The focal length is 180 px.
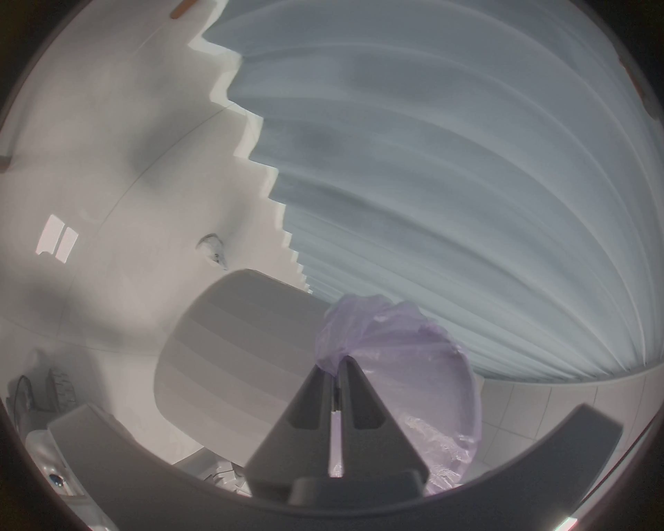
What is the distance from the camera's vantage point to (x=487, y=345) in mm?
848

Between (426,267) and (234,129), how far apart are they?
0.736 metres

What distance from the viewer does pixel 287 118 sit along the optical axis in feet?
1.244

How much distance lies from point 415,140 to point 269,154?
0.386 meters

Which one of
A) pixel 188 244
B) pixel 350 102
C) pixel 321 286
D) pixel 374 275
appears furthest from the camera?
pixel 321 286

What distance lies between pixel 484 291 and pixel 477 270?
0.284 ft

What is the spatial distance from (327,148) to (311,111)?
103 millimetres

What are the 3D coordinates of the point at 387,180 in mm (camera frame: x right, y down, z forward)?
(126, -196, 378)

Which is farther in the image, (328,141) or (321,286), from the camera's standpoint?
(321,286)

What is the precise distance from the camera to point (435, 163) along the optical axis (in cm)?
33.1

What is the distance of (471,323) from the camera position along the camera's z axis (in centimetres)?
73.3

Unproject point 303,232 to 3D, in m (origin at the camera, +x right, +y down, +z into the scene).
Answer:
(-0.132, -0.157, 0.808)

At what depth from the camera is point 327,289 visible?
142.7cm

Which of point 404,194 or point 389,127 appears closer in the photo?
point 389,127

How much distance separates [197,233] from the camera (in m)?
0.465

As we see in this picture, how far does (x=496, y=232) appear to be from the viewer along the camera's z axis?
32.5cm

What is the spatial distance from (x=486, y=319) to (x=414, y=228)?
0.590 meters

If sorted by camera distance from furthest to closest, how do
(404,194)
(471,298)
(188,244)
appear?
(471,298) → (188,244) → (404,194)

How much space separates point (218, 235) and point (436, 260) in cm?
74.1

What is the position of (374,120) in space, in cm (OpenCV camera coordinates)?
(7.8, -26.9, 26.9)

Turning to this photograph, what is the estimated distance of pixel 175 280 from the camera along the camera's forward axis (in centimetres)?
44.4

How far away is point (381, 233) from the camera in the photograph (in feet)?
1.856

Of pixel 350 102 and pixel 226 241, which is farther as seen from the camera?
pixel 226 241
